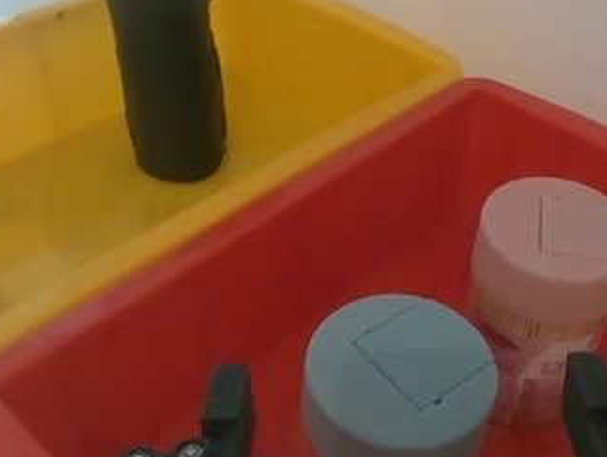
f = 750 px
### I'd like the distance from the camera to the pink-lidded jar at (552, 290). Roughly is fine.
approx. 21 centimetres

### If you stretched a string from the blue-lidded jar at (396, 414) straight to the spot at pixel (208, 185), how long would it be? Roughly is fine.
approx. 21 centimetres

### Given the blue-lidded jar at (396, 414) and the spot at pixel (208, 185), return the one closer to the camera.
the blue-lidded jar at (396, 414)

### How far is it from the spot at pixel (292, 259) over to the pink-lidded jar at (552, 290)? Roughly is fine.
approx. 10 centimetres

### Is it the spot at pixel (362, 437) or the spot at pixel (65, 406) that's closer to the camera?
the spot at pixel (362, 437)

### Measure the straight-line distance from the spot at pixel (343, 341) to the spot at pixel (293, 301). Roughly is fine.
approx. 9 centimetres

